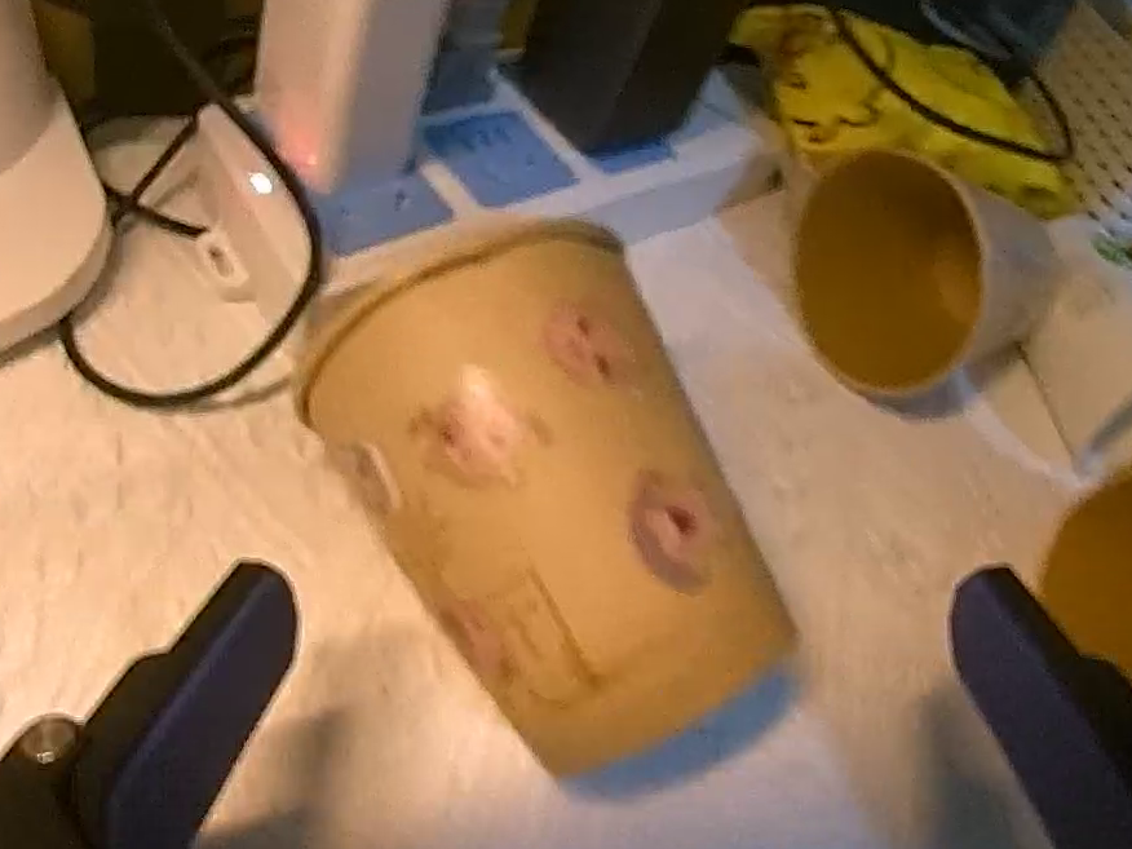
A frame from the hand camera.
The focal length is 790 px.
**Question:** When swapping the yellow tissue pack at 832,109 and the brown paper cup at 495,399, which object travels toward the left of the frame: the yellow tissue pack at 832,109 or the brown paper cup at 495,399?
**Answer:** the yellow tissue pack

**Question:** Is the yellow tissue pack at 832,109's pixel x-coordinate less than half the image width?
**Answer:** no

